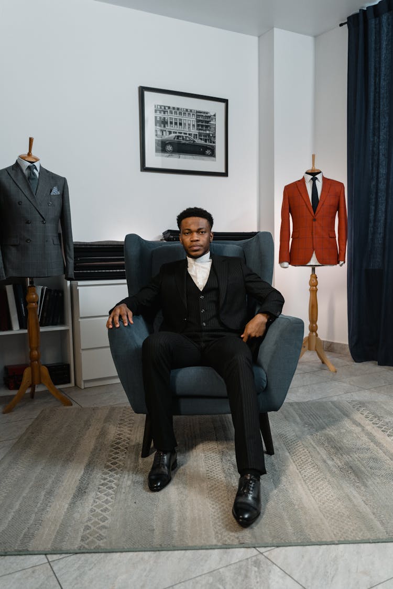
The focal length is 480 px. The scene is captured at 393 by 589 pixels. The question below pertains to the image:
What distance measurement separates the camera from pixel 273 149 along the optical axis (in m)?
4.15

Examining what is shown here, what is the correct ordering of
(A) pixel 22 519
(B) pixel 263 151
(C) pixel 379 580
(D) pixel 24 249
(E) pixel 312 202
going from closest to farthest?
1. (C) pixel 379 580
2. (A) pixel 22 519
3. (D) pixel 24 249
4. (E) pixel 312 202
5. (B) pixel 263 151

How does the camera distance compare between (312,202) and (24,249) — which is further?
(312,202)

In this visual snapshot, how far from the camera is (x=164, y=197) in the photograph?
3865 mm

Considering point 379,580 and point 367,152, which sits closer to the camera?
point 379,580

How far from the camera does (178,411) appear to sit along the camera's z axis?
198 cm

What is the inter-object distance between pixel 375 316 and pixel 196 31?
2756mm

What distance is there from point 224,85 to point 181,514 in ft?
11.7

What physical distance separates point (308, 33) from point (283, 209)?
5.80ft

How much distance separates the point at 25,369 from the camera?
115 inches

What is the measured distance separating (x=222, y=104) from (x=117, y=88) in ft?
3.09

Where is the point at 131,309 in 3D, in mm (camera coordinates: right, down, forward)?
(-292, 68, 2148)

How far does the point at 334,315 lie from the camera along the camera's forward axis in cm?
425

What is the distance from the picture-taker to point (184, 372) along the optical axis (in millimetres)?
1961

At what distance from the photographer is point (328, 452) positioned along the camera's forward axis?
2.11 metres

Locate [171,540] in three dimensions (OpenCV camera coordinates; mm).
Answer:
(-77, 764, 1482)

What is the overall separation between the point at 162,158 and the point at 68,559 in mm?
3065

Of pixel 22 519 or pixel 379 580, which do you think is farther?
pixel 22 519

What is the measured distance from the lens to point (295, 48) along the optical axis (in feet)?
13.8

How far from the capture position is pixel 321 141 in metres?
4.30

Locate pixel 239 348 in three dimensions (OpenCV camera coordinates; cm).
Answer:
(17, 22, 192)

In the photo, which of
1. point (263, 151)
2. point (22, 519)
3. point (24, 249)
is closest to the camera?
point (22, 519)

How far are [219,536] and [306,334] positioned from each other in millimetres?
3067
